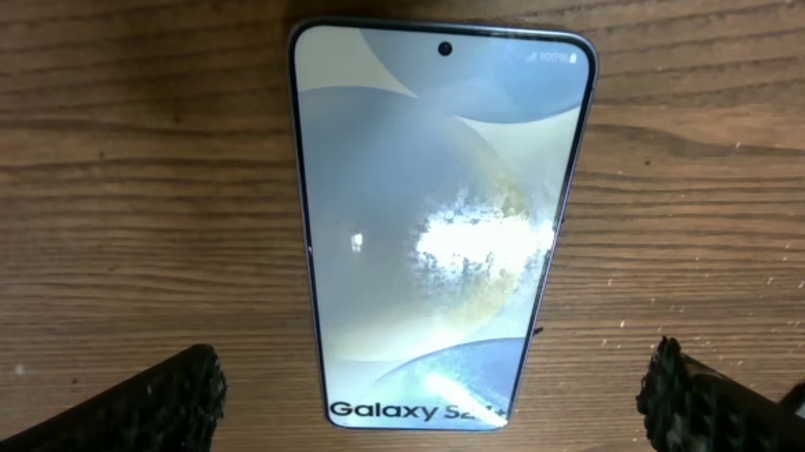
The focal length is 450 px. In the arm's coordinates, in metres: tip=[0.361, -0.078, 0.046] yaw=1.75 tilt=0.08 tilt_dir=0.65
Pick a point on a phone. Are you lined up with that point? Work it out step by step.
Phone: at (441, 212)
Going straight down, the gripper lands at: (433, 243)
Offset right in the image ≈ 0.002 m
Offset up in the image ≈ 0.011 m
Image right, in the arm's axes = (cos(yaw), sin(yaw)) = (cos(1.75), sin(1.75)) = (-0.178, 0.984)
Image up, in the arm's axes = (-sin(yaw), cos(yaw)) = (-0.984, -0.178)
Move = offset right × image right + offset up × image up = 0.002 × (-0.178, 0.984) + 0.011 × (-0.984, -0.178) = (-0.011, 0.000) m
New position = tip + move = (0.361, -0.078) + (-0.011, 0.000) = (0.350, -0.078) m
Length of the move = √((-0.011)² + 0.000²) = 0.011 m
Lined up (within 0.02 m)? 0.011 < 0.02, so yes
